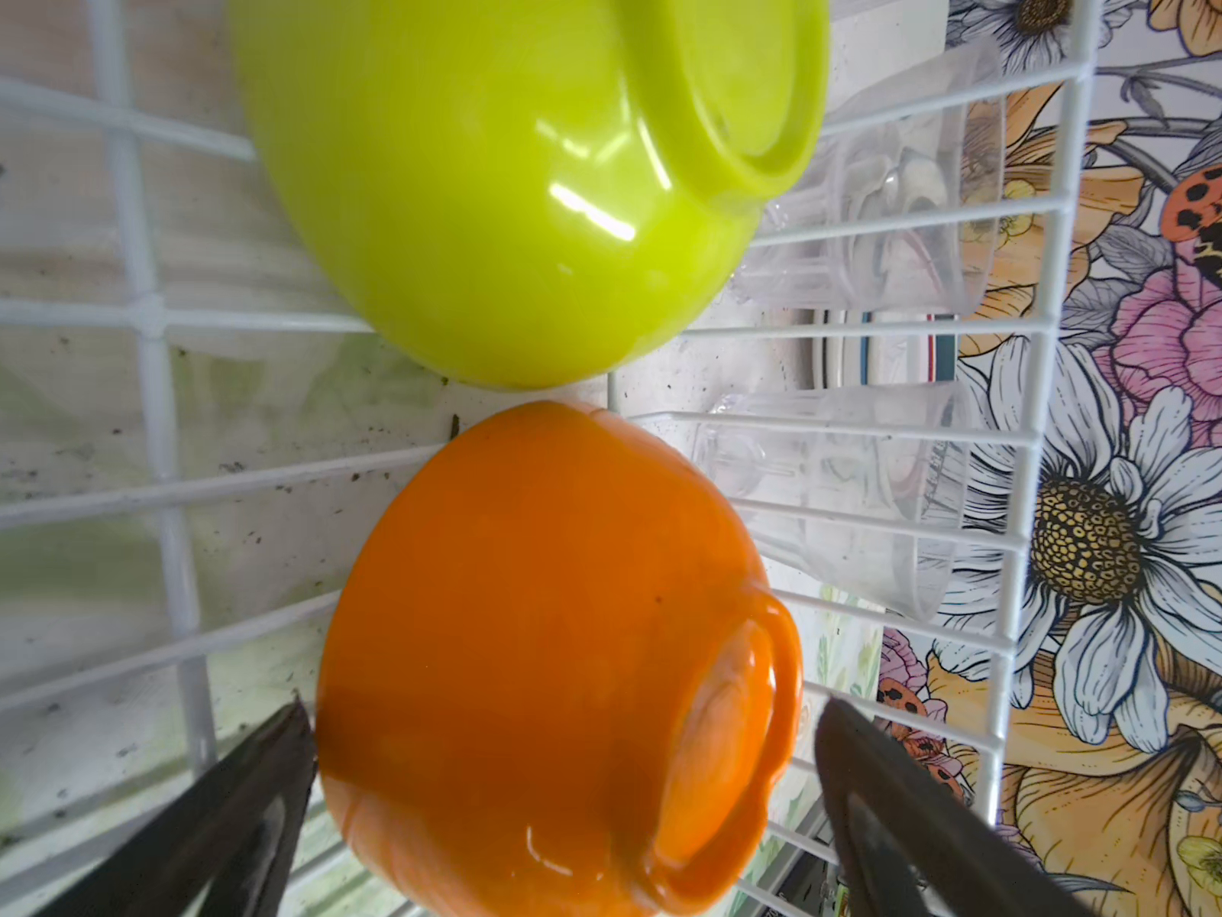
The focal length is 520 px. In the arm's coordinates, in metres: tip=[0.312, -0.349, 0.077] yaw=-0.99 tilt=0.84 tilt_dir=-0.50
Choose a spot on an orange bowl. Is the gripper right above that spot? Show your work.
Orange bowl: at (535, 636)
Where the gripper would land: (562, 739)
Gap right in the image ≈ -0.008 m
Gap up in the image ≈ 0.022 m
Image right, in the arm's axes = (cos(yaw), sin(yaw)) = (cos(-0.99), sin(-0.99)) = (0.549, -0.836)
Image up, in the arm's axes = (-sin(yaw), cos(yaw)) = (0.836, 0.549)
Move = gap right × image right + gap up × image up = -0.008 × (0.549, -0.836) + 0.022 × (0.836, 0.549) = (0.014, 0.019) m
Goal = tip + move = (0.312, -0.349) + (0.014, 0.019) = (0.326, -0.330) m
Length of the move = √(0.014² + 0.019²) = 0.024 m
Lined up (within 0.02 m)? 0.024 ≥ 0.02, so no
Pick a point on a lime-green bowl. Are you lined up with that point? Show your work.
Lime-green bowl: at (487, 198)
Where the gripper would land: (562, 739)
Gap right in the image ≈ -0.016 m
Gap up in the image ≈ 0.085 m
Image right, in the arm's axes = (cos(yaw), sin(yaw)) = (cos(-0.99), sin(-0.99)) = (0.549, -0.836)
Image up, in the arm's axes = (-sin(yaw), cos(yaw)) = (0.836, 0.549)
Move = gap right × image right + gap up × image up = -0.016 × (0.549, -0.836) + 0.085 × (0.836, 0.549) = (0.062, 0.060) m
Goal = tip + move = (0.312, -0.349) + (0.062, 0.060) = (0.374, -0.289) m
Length of the move = √(0.062² + 0.060²) = 0.086 m
Lined up (within 0.02 m)? 0.086 ≥ 0.02, so no
